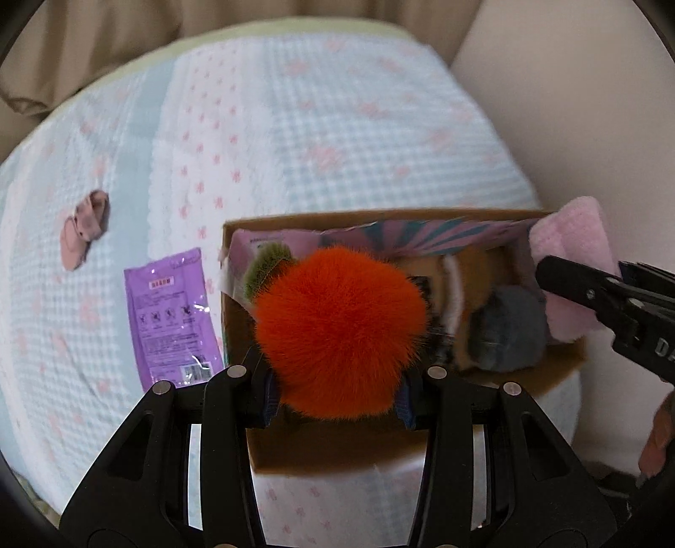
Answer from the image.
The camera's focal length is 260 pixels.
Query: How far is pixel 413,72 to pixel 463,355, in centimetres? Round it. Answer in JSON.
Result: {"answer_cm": 55}
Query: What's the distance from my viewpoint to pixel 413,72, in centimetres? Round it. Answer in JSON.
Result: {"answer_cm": 43}
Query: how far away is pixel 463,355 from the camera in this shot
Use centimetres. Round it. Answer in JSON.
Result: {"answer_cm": 23}
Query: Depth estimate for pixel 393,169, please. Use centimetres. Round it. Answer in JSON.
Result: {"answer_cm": 33}
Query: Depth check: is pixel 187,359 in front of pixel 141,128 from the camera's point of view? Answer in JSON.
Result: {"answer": true}
